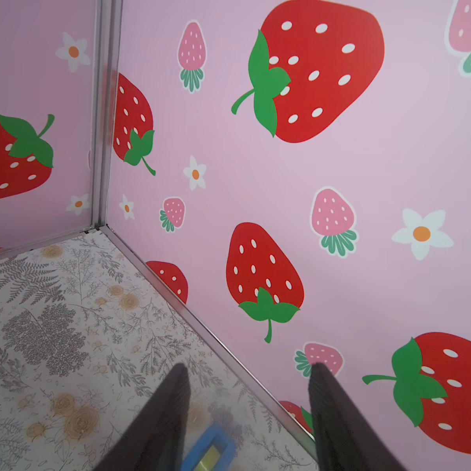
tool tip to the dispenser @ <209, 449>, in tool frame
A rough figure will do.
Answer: 6 cm to the left / 35 cm down / 15 cm forward
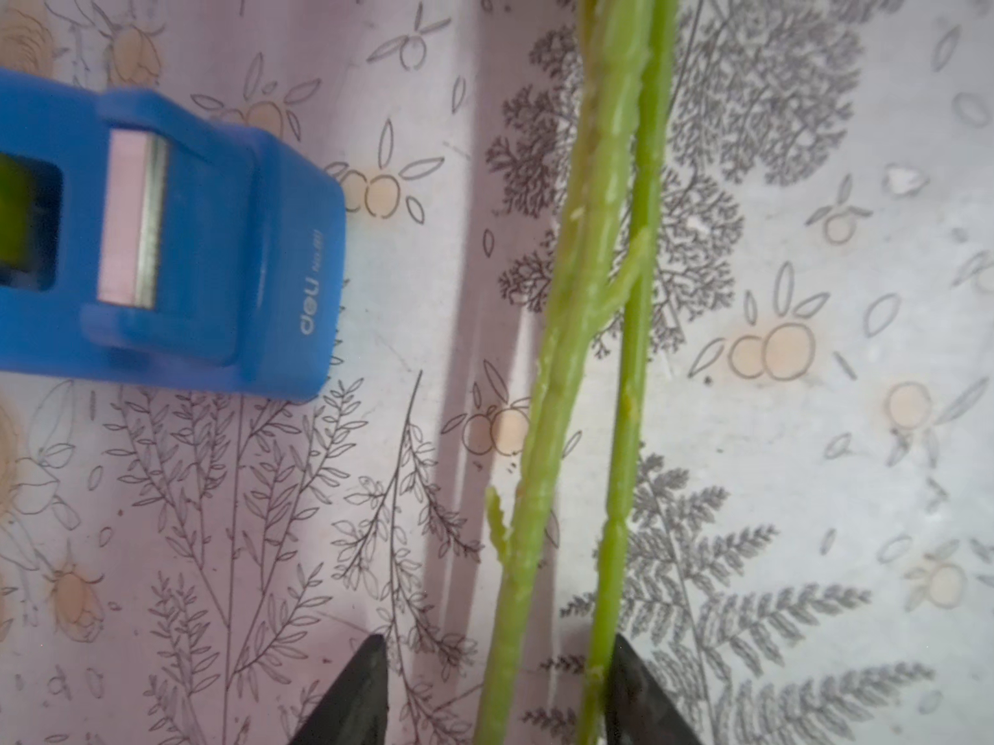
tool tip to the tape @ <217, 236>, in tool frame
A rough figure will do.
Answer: 5 cm to the left / 8 cm up / 2 cm forward
